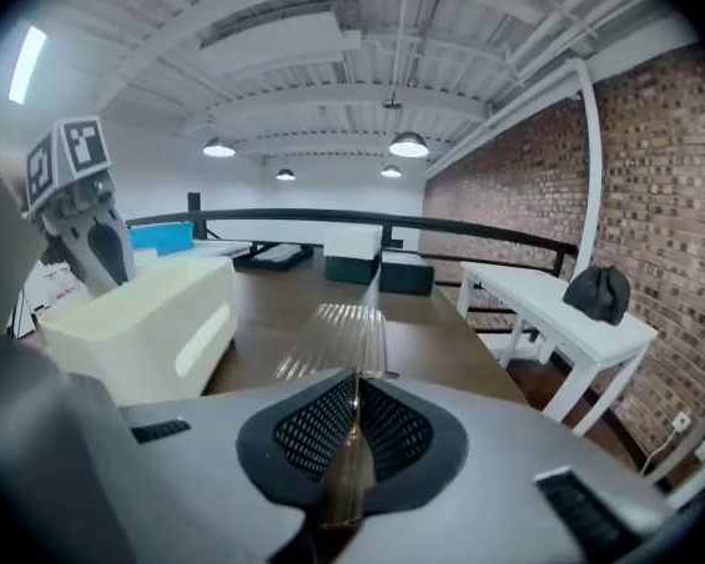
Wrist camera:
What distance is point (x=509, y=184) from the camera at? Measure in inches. Point (x=509, y=184) sits about 68.4 in away.
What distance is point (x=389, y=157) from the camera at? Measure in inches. Point (x=389, y=157) sits about 182.7 in away.
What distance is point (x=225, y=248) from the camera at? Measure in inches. Point (x=225, y=248) sits about 36.6 in away.
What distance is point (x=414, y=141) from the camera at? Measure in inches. Point (x=414, y=141) sits about 73.5 in away.
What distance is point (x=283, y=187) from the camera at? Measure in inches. Point (x=283, y=187) sits about 197.5 in away.
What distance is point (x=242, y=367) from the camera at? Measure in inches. Point (x=242, y=367) sits about 8.9 in away.
